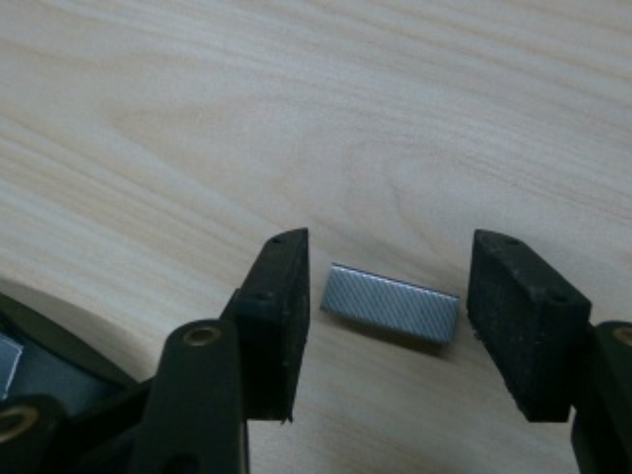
the spot at (121, 374) range from camera: 12.0 centimetres.
depth to the spot at (93, 36): 14.8 centimetres.
camera-to-spot at (281, 157) distance: 13.0 centimetres.
the spot at (401, 218) distance to camera: 12.1 centimetres.
